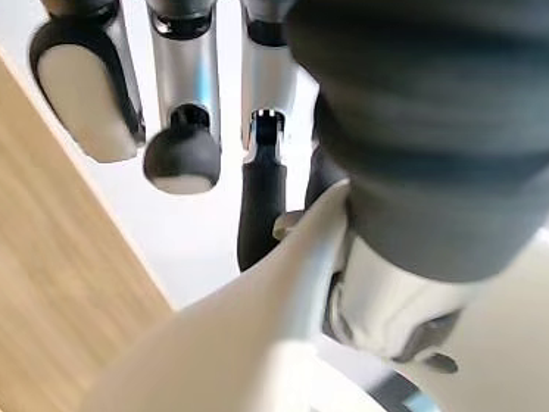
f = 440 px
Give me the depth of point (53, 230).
128 mm

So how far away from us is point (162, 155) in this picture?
105 mm

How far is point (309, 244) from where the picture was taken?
78 mm

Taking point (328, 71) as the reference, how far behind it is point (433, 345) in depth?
25 mm

